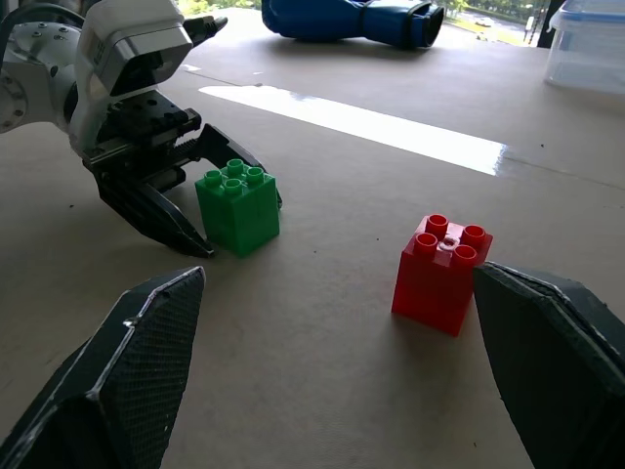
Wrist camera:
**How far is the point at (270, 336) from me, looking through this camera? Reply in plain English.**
The camera is separated from the point at (270, 336) by 17.4 centimetres.

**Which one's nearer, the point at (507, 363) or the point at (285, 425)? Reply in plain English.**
Looking at the point at (507, 363) and the point at (285, 425), the camera sits closer to the point at (507, 363).

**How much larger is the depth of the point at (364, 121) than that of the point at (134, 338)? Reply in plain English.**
The point at (364, 121) sits deeper in the scene than the point at (134, 338), by 30.2 centimetres.

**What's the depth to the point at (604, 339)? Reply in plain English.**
The depth of the point at (604, 339) is 6.1 centimetres.

